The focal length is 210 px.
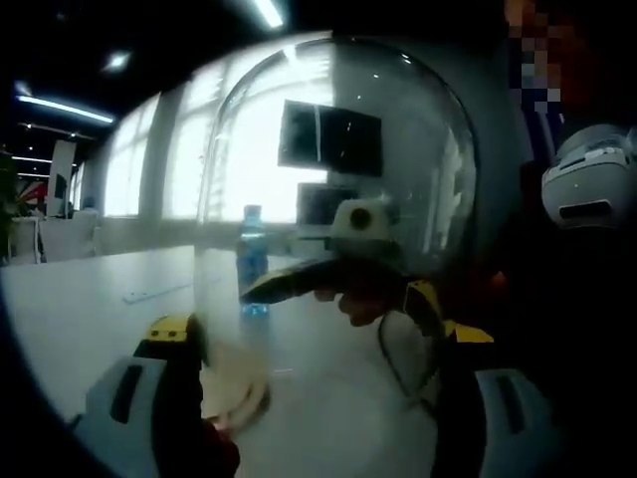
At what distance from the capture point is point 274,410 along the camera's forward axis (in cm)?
14.8

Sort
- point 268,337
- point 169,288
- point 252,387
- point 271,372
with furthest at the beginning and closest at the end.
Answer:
point 169,288 → point 268,337 → point 271,372 → point 252,387

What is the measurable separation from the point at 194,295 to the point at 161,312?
122 mm

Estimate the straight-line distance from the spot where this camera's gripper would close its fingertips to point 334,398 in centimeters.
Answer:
13.5

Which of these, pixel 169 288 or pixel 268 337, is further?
pixel 169 288

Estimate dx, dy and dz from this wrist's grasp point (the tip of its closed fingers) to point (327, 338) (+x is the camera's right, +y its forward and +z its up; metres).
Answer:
(0.012, 0.181, -0.116)

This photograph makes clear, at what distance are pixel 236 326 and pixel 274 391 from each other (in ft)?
0.56

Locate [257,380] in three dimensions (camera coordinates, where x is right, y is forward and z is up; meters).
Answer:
(-0.071, 0.180, -0.161)

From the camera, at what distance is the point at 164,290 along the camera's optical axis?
41.1 cm

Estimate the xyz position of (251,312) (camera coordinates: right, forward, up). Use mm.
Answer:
(-140, 381, -157)

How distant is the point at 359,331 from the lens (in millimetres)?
328

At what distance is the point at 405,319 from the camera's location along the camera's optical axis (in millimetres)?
361

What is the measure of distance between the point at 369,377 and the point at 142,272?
720mm

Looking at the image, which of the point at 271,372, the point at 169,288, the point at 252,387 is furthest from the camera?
the point at 169,288

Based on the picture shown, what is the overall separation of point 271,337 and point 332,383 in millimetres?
137

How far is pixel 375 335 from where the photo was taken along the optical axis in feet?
1.02

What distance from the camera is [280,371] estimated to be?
0.21 m

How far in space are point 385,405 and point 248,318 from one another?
28.4 cm

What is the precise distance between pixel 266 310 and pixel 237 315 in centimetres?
6.2

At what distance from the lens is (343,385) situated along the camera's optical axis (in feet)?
0.64

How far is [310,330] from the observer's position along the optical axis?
33.1 centimetres

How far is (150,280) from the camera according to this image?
0.45 meters

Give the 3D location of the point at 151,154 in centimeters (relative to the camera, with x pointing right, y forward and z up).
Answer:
(-228.4, 198.4, 105.0)

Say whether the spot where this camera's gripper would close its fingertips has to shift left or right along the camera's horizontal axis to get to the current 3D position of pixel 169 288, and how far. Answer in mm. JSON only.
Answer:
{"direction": "left", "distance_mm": 394}

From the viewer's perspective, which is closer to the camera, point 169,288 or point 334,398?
point 334,398
